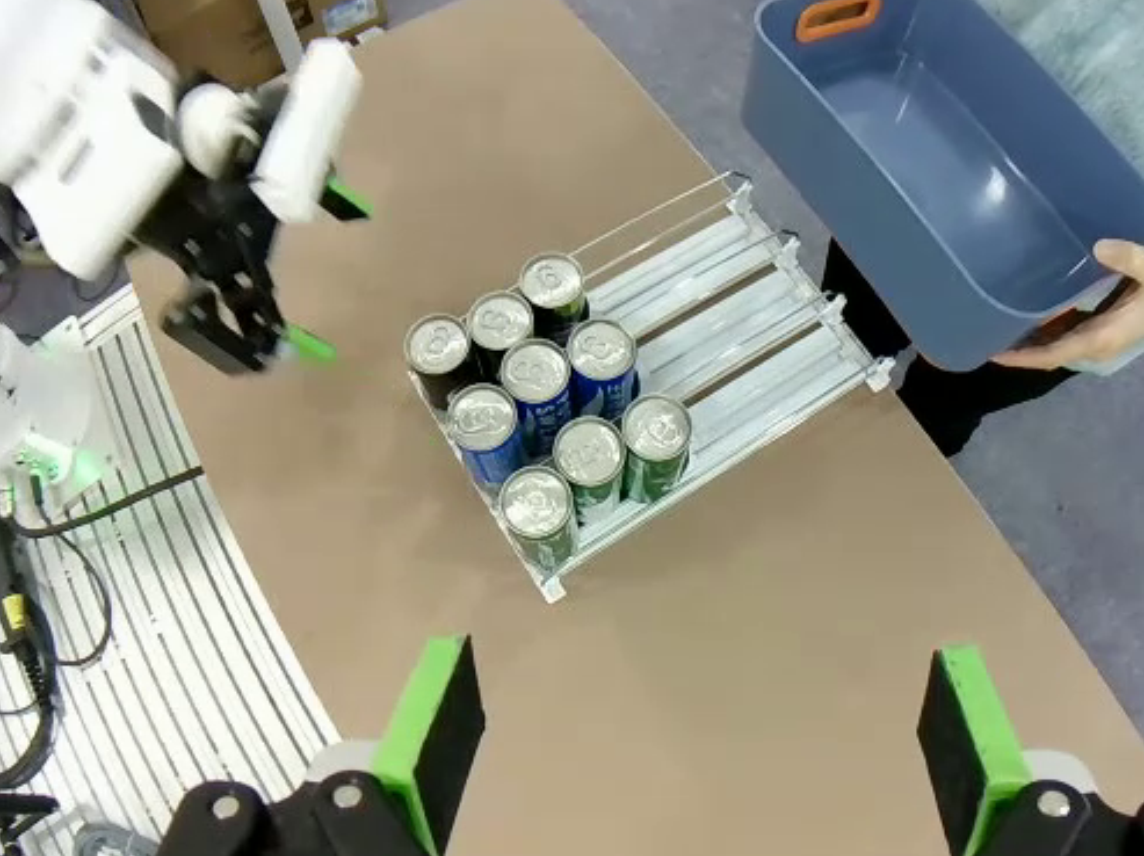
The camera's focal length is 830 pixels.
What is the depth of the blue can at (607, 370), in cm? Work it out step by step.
Physical span ≈ 4.7 cm
Edge pixels: (572, 370), (634, 370)
Span in pixels = 634 − 572 = 62 px
Depth = focal length × physical span / span in pixels = 830 × 4.7 / 62 = 62.9 cm
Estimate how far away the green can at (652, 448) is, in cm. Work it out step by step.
Physical span ≈ 4.3 cm
Edge pixels: (627, 448), (688, 448)
Span in pixels = 688 − 627 = 61 px
Depth = focal length × physical span / span in pixels = 830 × 4.3 / 61 = 58.5 cm
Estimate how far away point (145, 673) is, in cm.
74.8
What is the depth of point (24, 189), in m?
0.254
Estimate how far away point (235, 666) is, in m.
0.766
